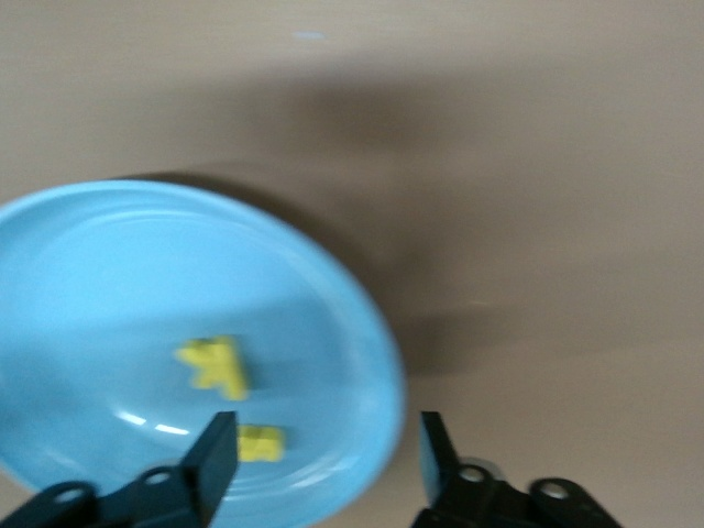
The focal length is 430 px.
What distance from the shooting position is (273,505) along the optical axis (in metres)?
0.224

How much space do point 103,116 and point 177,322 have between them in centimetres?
8.7

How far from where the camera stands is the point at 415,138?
0.529 ft

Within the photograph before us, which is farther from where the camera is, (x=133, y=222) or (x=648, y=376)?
(x=648, y=376)

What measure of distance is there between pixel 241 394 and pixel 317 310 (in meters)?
0.061

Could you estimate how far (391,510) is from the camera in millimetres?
249

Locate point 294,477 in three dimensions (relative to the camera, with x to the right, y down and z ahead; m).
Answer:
(-0.032, 0.109, 0.221)

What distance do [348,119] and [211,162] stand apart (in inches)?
2.17

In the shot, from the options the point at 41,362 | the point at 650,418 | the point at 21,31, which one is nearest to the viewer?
the point at 21,31

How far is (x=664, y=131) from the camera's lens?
16.0cm

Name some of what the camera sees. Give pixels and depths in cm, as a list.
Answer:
- blue plate [99,275]: 17.6 cm

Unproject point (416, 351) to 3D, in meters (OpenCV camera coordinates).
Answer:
(0.029, 0.039, 0.201)

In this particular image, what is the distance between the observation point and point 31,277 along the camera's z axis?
17.5 cm

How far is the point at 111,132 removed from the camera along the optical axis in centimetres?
16.0

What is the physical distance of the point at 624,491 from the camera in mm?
242

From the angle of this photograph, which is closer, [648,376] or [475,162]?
[475,162]

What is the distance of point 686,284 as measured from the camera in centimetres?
18.7

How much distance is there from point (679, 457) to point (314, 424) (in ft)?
0.655
